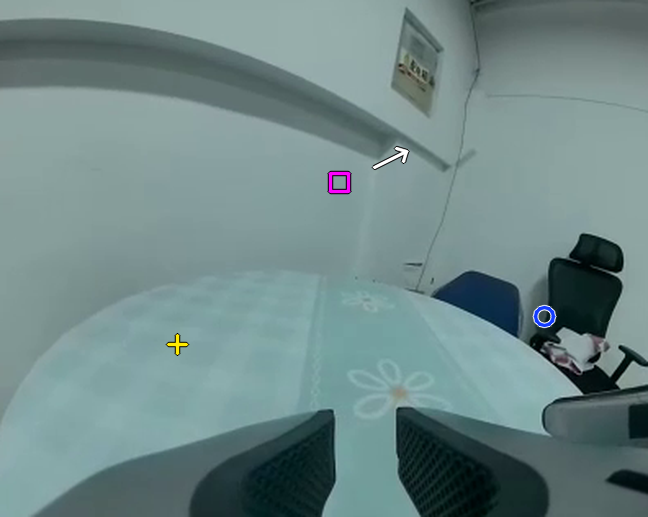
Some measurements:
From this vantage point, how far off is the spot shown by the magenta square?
1.28 meters.

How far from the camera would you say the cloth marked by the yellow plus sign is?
0.36 meters.

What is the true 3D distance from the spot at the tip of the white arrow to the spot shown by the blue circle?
1.40 meters.

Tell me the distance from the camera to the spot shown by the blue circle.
1.22 meters.

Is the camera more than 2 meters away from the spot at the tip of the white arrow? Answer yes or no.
No.

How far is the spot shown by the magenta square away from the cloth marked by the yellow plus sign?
1.11 meters.

